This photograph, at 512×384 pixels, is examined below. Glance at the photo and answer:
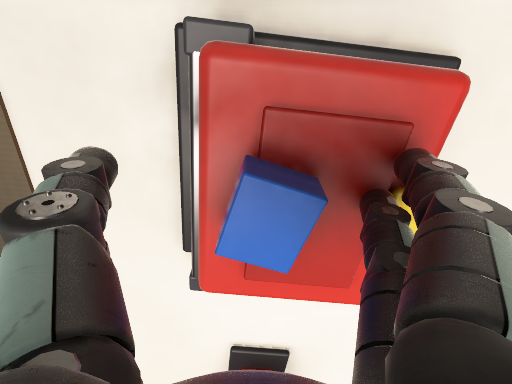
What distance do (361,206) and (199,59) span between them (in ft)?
0.426

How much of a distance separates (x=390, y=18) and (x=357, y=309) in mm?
328

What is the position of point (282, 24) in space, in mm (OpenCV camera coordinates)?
(20, -126, 192)

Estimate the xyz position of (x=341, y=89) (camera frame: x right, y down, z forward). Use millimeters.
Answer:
(49, -58, 145)

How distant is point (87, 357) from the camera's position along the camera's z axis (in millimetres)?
48

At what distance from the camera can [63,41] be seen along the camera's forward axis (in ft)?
0.653

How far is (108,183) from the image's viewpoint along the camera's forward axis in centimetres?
13.5

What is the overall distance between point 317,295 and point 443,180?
15.8 centimetres

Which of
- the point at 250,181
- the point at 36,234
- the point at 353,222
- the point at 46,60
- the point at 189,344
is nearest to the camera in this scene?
the point at 36,234

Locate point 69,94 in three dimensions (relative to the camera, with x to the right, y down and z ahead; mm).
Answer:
(-159, -83, 218)

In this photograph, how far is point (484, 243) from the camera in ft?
0.211

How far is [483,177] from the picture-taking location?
25.0 centimetres

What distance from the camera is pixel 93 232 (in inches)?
3.56

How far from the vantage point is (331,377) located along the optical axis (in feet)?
1.396

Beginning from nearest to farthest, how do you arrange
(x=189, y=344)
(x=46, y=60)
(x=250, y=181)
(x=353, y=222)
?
(x=250, y=181)
(x=353, y=222)
(x=46, y=60)
(x=189, y=344)

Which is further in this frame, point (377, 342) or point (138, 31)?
point (138, 31)

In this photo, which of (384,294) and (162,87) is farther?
(162,87)

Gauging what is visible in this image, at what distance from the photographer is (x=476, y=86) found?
211mm

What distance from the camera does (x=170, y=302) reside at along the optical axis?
1.121 feet

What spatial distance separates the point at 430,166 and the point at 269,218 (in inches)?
3.23

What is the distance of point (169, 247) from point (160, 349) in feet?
0.681

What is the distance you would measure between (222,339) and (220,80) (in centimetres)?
36.8

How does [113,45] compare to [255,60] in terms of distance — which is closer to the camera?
[255,60]
